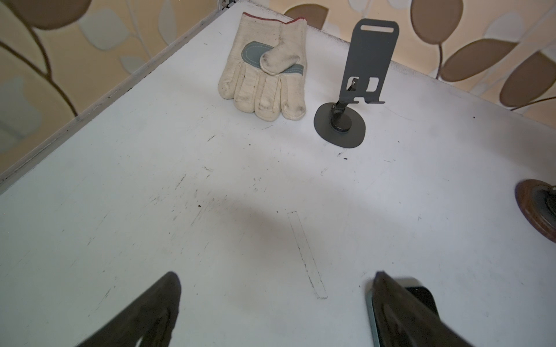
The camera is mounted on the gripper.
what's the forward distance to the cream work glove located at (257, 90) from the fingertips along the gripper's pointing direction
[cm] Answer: About 24.7 centimeters along the axis.
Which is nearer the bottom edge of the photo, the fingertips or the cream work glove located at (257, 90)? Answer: The fingertips are nearer the bottom of the photo than the cream work glove located at (257, 90).
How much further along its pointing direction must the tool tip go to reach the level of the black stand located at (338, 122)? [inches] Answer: 9.4 inches along the approach axis.
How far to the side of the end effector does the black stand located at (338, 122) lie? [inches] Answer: Something like 3.8 inches right.
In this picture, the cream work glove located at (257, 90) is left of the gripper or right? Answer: Should be left.
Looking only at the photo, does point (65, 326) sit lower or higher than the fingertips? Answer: In the photo, point (65, 326) appears lower than the fingertips.
